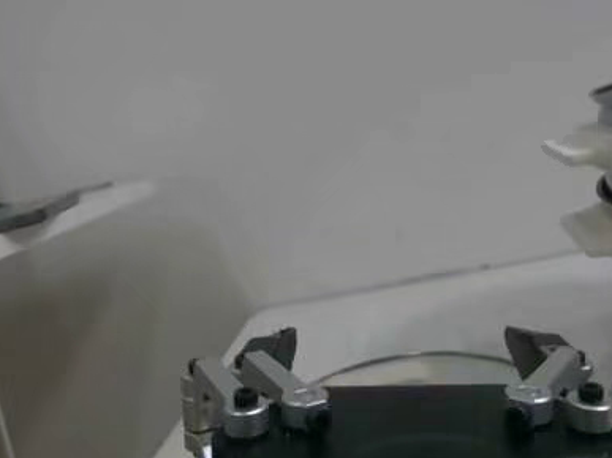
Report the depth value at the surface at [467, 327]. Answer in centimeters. Approximately 53.4 centimeters.
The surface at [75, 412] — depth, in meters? It's about 0.881 meters away.
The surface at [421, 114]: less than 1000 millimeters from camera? Yes
